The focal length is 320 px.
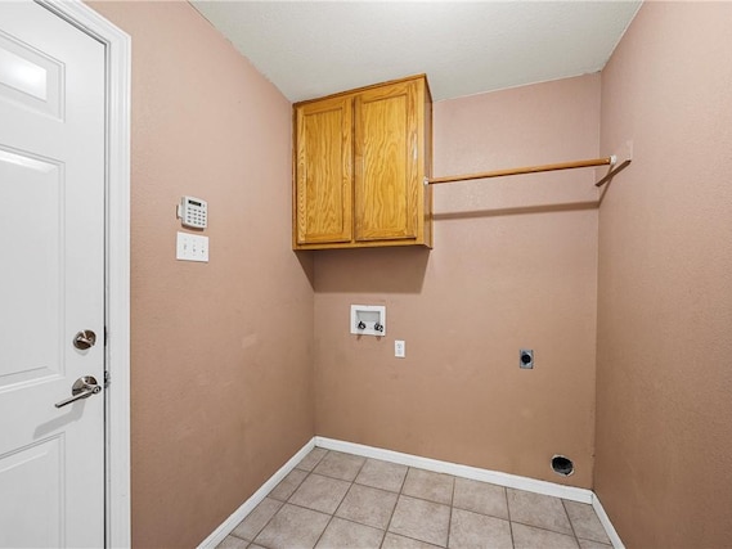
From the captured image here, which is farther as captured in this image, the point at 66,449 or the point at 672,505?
the point at 672,505

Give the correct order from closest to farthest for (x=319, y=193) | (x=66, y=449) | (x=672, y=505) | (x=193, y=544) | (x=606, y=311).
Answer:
(x=66, y=449) < (x=672, y=505) < (x=193, y=544) < (x=606, y=311) < (x=319, y=193)

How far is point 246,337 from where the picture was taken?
1739mm

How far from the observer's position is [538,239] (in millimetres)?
1975

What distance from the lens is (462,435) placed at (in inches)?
83.1

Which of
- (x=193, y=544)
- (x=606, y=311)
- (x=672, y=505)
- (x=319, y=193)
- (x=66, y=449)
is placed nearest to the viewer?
(x=66, y=449)

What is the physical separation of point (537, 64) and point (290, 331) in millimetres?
2175

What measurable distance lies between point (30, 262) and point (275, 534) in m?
1.59

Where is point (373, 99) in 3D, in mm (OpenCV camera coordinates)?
(43, -1084, 1965)

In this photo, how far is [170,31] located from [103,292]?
110 cm

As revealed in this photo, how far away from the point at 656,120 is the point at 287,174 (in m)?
1.86

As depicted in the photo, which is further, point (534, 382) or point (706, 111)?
point (534, 382)

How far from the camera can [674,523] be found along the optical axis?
1141mm

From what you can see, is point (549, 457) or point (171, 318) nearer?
point (171, 318)

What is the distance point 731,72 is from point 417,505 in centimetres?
220

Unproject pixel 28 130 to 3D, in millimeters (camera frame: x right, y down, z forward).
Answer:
(-976, -416, 876)

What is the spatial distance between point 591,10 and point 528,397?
6.59ft

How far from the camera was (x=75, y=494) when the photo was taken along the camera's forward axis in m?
0.99

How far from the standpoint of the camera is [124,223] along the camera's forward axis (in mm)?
1096

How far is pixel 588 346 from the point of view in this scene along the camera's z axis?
1901mm

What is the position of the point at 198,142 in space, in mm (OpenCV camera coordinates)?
(-770, -607, 1421)

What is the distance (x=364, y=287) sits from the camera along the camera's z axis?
2.32m

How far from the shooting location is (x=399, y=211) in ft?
6.27
